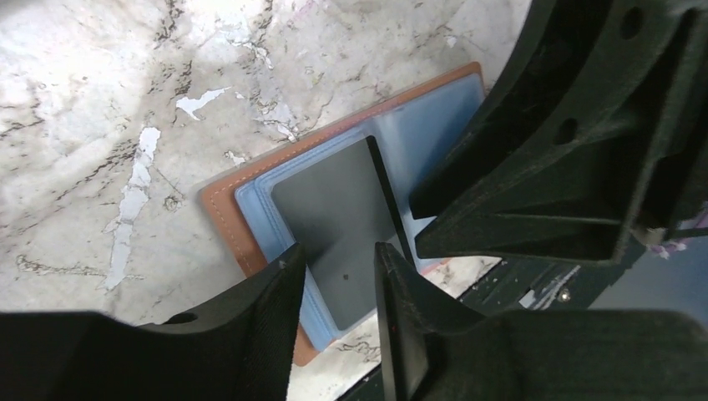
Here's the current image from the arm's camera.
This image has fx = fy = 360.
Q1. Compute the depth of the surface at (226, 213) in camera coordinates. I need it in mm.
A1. 150 millimeters

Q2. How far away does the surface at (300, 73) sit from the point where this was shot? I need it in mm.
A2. 154 millimeters

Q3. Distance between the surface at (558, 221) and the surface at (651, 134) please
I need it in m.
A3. 0.052 meters

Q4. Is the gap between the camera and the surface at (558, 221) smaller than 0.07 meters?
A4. no

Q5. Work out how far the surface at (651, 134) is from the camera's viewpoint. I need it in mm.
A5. 108 millimeters

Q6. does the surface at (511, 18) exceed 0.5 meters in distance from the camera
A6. no

